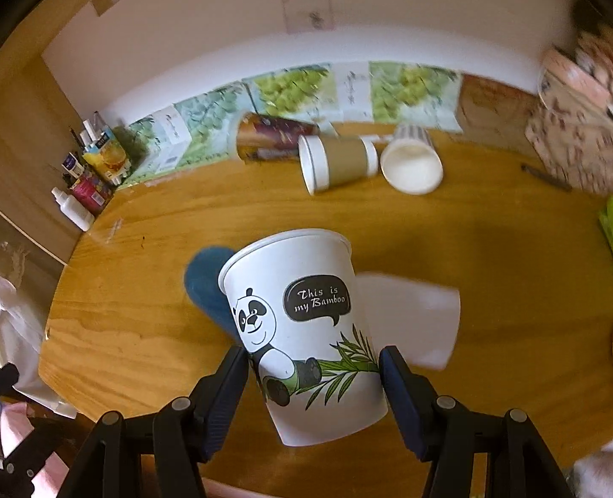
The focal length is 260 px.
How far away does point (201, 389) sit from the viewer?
79 millimetres

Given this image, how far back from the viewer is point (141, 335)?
0.876ft

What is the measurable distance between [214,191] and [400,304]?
0.31 meters

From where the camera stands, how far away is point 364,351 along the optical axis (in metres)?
0.10

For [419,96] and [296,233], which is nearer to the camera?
[296,233]

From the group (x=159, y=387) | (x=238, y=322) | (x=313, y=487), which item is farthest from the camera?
(x=159, y=387)

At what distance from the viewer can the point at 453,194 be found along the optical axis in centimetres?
29.1

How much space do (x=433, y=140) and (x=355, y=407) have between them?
396mm

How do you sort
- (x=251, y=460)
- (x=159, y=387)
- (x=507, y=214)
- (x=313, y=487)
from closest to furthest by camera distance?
(x=313, y=487) → (x=251, y=460) → (x=159, y=387) → (x=507, y=214)

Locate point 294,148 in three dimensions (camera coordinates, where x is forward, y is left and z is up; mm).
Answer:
(324, 16, 131)

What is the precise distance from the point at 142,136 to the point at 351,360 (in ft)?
2.06

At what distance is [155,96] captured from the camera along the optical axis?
39.1cm

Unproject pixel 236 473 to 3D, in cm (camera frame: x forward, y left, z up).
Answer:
(17.0, 6.8, -20.4)

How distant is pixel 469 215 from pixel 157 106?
569 millimetres

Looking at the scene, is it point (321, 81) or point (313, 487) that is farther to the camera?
point (321, 81)

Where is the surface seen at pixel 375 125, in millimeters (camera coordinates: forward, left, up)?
(395, -112, 209)

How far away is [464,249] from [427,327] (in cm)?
13.2

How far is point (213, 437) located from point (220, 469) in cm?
19.0

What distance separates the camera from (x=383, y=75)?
0.35 metres

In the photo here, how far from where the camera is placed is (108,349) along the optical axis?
265mm

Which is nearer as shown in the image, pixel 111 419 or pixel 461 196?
pixel 111 419

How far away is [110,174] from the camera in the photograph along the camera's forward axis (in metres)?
0.45

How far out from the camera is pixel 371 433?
0.17 meters
